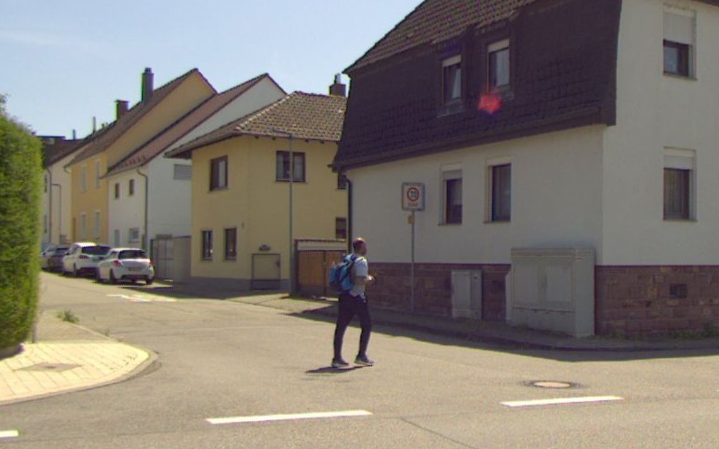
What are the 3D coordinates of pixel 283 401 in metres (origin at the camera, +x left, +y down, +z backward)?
(0.72, 1.65, -8.69)

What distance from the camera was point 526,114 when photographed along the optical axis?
1832 centimetres

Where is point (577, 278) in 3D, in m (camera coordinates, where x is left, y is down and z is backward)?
(-4.20, 0.99, -16.73)

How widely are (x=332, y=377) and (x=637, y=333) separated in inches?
350

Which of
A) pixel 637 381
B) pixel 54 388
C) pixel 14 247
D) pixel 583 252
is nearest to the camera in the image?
pixel 54 388

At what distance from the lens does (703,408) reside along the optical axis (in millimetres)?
8423

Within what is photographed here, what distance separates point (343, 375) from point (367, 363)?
4.78 ft

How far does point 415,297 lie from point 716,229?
303 inches

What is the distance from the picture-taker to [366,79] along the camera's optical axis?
2561cm

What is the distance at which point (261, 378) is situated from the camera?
10.4m

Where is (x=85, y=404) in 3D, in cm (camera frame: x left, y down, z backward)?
(247, 158, -839)

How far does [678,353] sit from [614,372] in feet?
11.4

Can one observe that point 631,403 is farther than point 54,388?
No

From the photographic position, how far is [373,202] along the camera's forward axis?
80.8 ft

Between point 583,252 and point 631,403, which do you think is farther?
point 583,252

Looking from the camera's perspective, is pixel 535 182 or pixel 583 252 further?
pixel 535 182

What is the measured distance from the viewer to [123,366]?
11.3 m

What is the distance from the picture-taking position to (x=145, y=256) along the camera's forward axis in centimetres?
3954

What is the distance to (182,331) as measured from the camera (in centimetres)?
1782

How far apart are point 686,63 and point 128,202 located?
34764mm

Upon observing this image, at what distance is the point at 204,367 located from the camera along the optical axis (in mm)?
11874

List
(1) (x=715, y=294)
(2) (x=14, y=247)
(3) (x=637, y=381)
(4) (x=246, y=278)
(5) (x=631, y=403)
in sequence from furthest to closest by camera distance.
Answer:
1. (4) (x=246, y=278)
2. (1) (x=715, y=294)
3. (2) (x=14, y=247)
4. (3) (x=637, y=381)
5. (5) (x=631, y=403)

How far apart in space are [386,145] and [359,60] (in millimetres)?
3348
